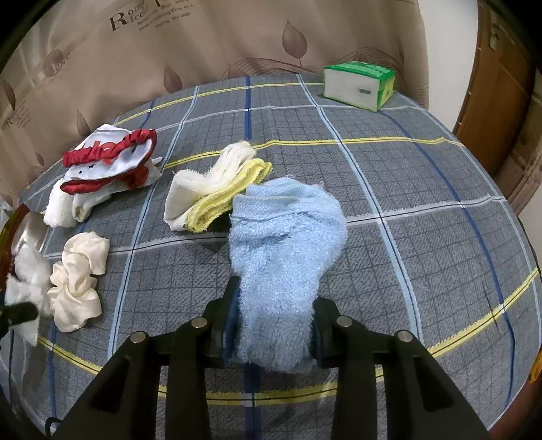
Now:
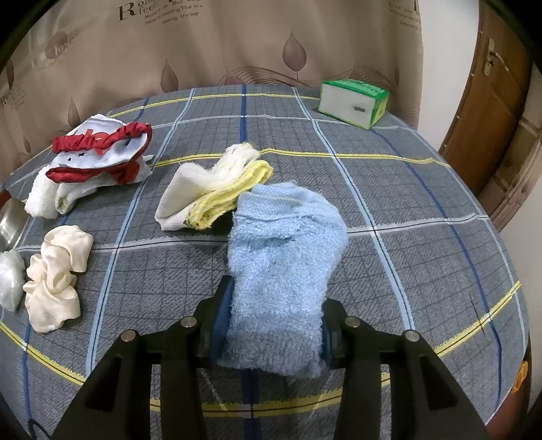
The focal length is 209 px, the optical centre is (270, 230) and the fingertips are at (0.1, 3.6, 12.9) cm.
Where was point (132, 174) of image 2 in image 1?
[142, 178]
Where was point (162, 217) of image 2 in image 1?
[170, 219]
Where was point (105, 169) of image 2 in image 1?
[115, 177]
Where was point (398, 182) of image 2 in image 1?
[407, 165]
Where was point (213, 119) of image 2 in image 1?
[218, 115]
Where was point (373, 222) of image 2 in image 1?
[379, 209]
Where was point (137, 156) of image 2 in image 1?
[144, 161]
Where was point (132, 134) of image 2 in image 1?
[137, 141]
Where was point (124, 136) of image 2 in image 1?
[130, 143]
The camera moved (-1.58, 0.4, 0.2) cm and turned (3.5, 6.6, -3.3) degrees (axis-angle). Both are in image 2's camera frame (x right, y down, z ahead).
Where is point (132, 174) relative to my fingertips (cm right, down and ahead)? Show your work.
Match in image 1: (142, 178)
Lens distortion: too large to triangulate
Depth ~ 17.1 cm
Right of the camera ~ -13.8 cm
Down from the camera ~ -5.6 cm
Offset = (right, down, depth) - fingertips = (-13.8, -5.6, 17.1) - (0.1, 3.6, 12.9) = (-13.9, -9.2, 4.2) cm
Is that point where the fingertips would close? no
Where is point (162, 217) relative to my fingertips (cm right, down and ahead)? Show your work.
Match in image 1: (170, 219)
Lens distortion: large, but it has little effect on this depth
With the camera's turn undone = (170, 219) rotated by (-3.5, -6.6, 3.3) degrees = (139, 225)
Shift in x = 139 - 162 = -23 px
Pixels from centre = 139 - 270 = -131 px
Depth = (focal length * move right - pixels from centre * move ahead) / shift = (209 * (-1.58) - (-131) * 0.2) / (-23) = (-330.22 - (-26.2)) / (-23) = -304.02 / (-23) = 13.2 cm
Right of the camera ~ -7.5 cm
Down from the camera ~ -0.9 cm
Offset = (right, down, depth) - fingertips = (-7.5, -0.9, 13.2) - (0.1, 3.6, 12.9) = (-7.6, -4.5, 0.3) cm
Is that point where the fingertips would close? no
